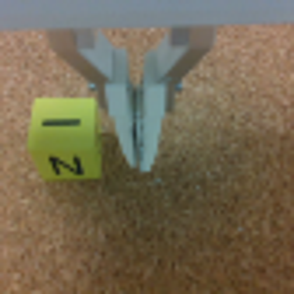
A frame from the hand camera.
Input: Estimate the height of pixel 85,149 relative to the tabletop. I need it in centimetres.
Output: Its height is 3.6 cm.
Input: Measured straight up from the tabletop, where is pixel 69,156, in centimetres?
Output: It's 2.9 cm up.
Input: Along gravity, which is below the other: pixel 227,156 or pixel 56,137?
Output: It's pixel 227,156.
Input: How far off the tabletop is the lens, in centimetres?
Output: It's 19.9 cm up.
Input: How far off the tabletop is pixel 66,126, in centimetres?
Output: Its height is 3.8 cm.
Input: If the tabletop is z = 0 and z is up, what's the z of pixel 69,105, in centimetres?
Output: Its height is 3.8 cm.
